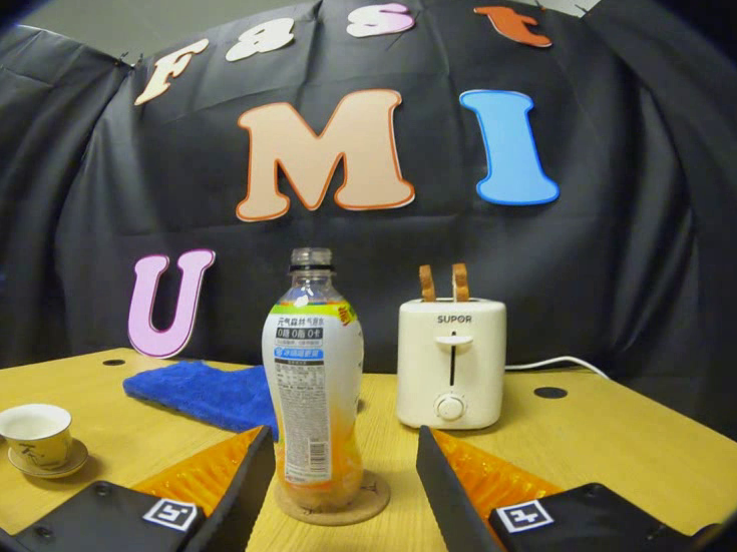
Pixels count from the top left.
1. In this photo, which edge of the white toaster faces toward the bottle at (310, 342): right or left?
Left.
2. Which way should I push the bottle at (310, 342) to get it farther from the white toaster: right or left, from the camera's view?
Left.
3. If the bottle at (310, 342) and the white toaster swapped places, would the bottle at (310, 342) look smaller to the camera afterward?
Yes.
